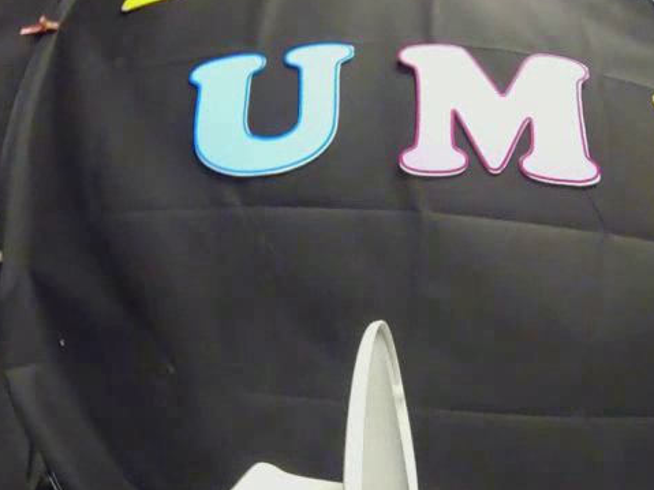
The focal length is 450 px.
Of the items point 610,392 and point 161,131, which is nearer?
point 610,392

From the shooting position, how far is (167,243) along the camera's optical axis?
77.3 centimetres

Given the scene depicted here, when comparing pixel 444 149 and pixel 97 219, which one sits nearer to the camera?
pixel 444 149

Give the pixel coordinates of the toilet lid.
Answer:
(380, 440)

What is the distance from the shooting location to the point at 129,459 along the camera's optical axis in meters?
0.790

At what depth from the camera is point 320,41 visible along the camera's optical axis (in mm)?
779

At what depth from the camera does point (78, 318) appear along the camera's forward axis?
80.0 cm

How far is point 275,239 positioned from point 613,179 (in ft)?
1.996

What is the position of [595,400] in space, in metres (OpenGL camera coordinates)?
(0.484, -0.297, -0.651)

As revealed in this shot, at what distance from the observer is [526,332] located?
67.6cm

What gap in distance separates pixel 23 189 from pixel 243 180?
1.686 ft

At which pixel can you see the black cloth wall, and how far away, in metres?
[201,302], 0.761 metres

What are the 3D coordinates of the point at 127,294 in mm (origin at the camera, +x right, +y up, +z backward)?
(-380, -88, -792)

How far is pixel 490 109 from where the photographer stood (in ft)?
2.359

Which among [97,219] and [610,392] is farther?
[97,219]

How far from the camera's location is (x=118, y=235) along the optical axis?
78.9 cm

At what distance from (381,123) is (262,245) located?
0.308 meters

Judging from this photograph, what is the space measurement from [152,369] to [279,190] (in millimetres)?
445

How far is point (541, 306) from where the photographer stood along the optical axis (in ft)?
2.217
